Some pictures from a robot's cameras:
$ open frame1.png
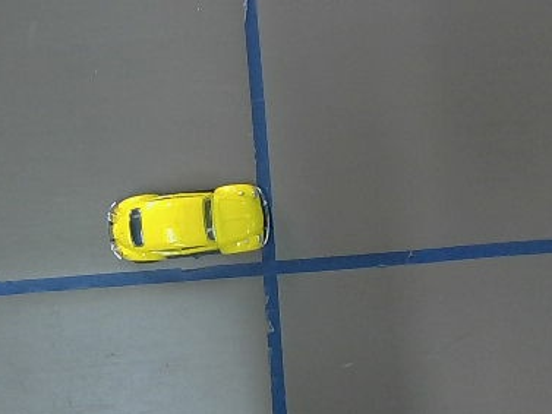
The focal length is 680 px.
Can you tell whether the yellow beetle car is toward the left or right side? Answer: Left.
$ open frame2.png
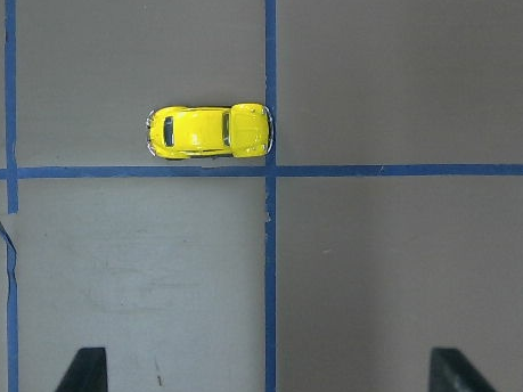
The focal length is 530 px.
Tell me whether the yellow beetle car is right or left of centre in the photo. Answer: Left.
